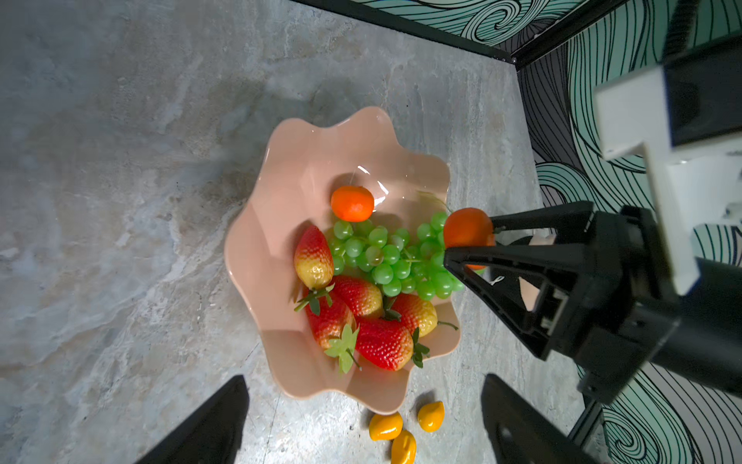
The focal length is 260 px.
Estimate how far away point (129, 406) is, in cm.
18.5
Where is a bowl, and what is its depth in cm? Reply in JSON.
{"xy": [305, 160], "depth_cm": 23.4}
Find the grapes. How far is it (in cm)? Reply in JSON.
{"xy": [389, 257], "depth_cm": 25.1}
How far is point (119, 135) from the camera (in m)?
0.197
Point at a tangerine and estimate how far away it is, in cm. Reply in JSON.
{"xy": [465, 225], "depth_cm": 18.4}
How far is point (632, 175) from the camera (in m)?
0.475
